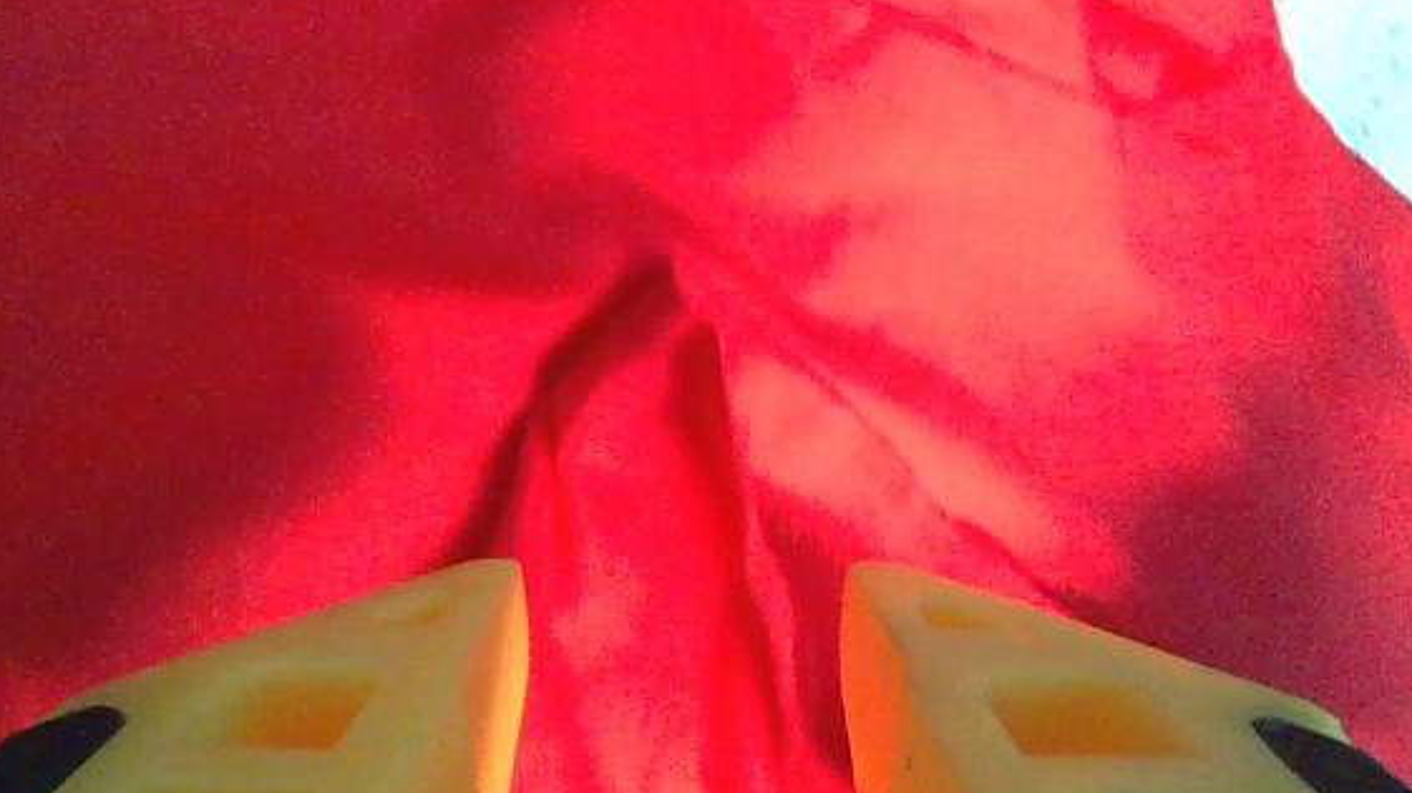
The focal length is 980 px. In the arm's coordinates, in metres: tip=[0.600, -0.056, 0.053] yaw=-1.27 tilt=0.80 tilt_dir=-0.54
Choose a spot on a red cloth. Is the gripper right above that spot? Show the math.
Red cloth: pixel (678, 129)
Going straight down, the gripper lands at: (534, 546)
Gap right in the picture ≈ 0.019 m
Gap up in the picture ≈ 0.051 m
Picture right, in the arm's axes = (cos(yaw), sin(yaw)) = (cos(-1.27), sin(-1.27)) = (0.296, -0.955)
Picture up, in the arm's axes = (-sin(yaw), cos(yaw)) = (0.955, 0.296)
Move = gap right · picture right + gap up · picture up = 0.019 · (0.296, -0.955) + 0.051 · (0.955, 0.296) = (0.054, -0.003) m
Goal = tip + move = (0.600, -0.056) + (0.054, -0.003) = (0.654, -0.059) m
Distance to move = √(0.054² + (-0.003)²) = 0.054 m
Lined up (within 0.02 m)? 0.054 ≥ 0.02, so no
